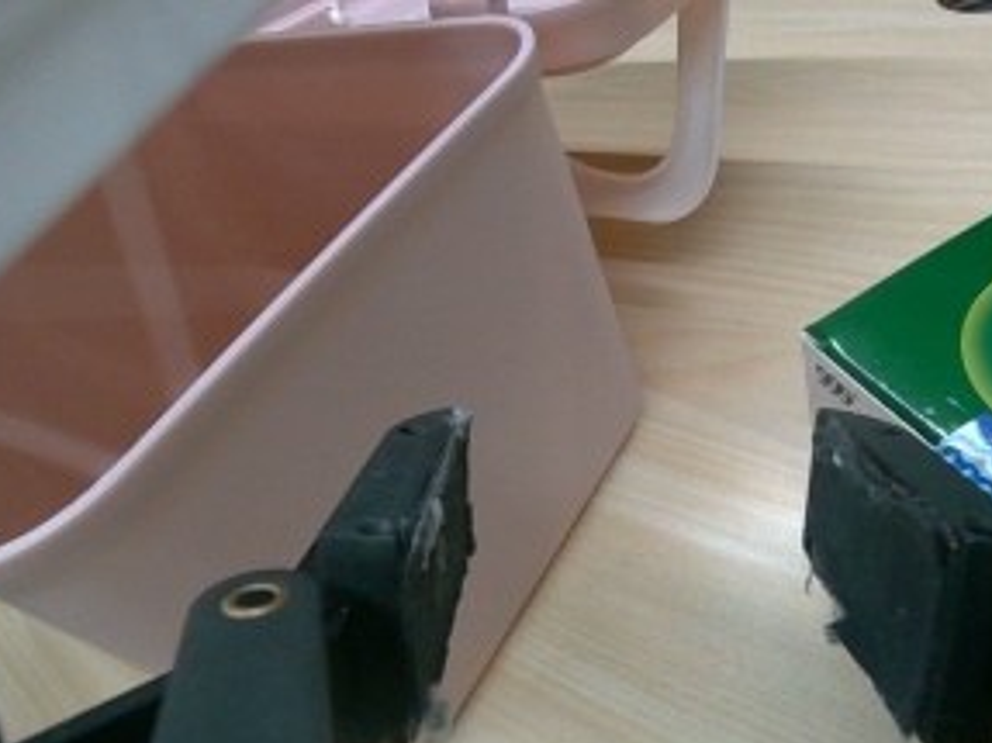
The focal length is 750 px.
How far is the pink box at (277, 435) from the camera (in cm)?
15.3
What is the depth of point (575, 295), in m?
0.20
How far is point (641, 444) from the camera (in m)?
0.25
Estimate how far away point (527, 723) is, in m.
0.20
